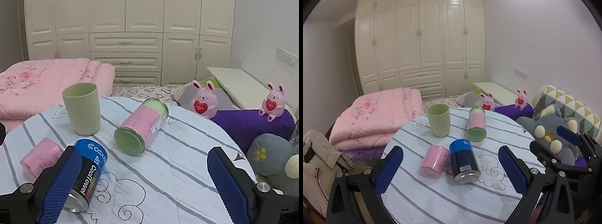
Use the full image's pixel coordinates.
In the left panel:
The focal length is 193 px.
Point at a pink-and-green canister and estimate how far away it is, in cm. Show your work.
Location: (141, 130)
Opposite edges: (130, 115), (153, 137)
Size in the image = √((153 - 130)² + (137 - 115)²) = 32 px
Physical size ≈ 6.0 cm
Distance = focal length · physical size / size in the image = 193 · 6.0 / 32 = 36.2 cm
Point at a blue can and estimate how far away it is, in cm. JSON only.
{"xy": [86, 174], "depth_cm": 24.9}
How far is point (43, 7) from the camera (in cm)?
176.2
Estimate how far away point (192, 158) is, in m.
0.35
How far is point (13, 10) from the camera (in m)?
2.63
